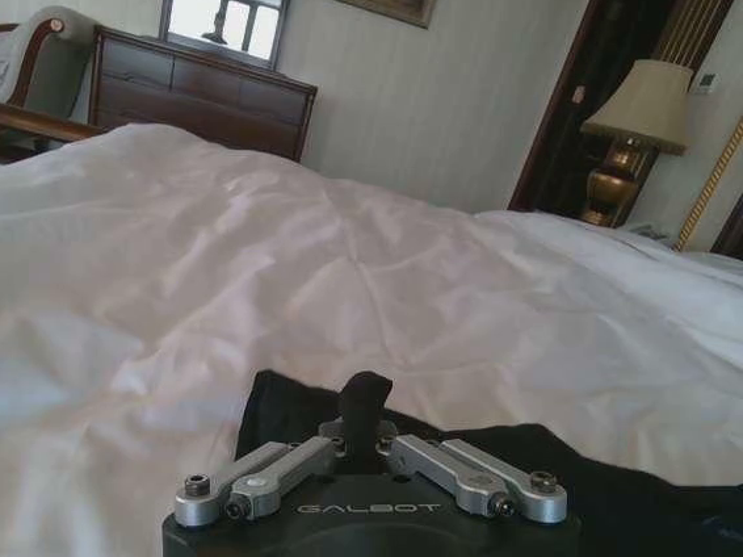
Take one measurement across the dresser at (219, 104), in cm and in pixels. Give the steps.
True size ≈ 113.0 cm
Opposite edges: (94, 75), (307, 125)
Apparent size = √((307 − 94)² + (125 − 75)²) = 219 px
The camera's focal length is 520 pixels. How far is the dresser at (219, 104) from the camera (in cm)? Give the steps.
Depth = focal length × true size ÷ apparent size = 520 × 113.0 ÷ 219 = 268.3 cm
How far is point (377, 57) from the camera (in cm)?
322.7
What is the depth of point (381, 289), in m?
0.579
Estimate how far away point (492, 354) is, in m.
0.517
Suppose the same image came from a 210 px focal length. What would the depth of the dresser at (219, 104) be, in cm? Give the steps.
Depth = focal length × true size ÷ apparent size = 210 × 113.0 ÷ 219 = 108.4 cm
